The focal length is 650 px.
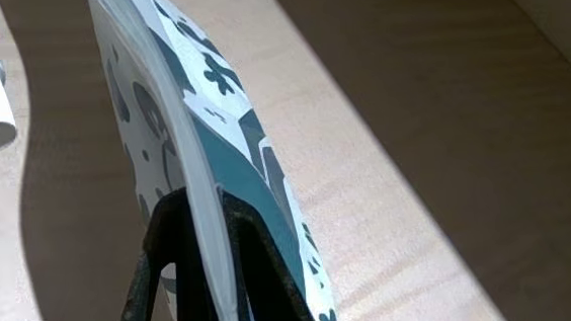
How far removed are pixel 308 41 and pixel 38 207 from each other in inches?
6.36

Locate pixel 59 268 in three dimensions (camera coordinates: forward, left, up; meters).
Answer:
(0.204, 0.075, -0.035)

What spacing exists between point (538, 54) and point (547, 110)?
41 mm

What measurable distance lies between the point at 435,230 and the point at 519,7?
7.07 inches

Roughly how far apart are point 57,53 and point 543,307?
0.722 feet

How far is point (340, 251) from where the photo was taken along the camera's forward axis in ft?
0.84

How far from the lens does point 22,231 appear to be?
0.21 m

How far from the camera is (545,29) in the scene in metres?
0.40

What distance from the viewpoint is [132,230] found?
0.22 meters

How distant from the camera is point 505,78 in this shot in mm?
364

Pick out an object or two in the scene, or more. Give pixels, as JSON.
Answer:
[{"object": "printed bag", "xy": [206, 107]}]

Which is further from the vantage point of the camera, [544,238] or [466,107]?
[466,107]

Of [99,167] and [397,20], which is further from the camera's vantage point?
[397,20]

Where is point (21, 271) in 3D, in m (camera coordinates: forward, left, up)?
(0.198, 0.085, -0.036)

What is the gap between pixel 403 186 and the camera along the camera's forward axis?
291mm

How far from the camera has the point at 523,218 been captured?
30.7 centimetres

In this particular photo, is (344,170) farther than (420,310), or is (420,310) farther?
(344,170)

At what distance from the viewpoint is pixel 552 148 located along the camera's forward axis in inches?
13.59
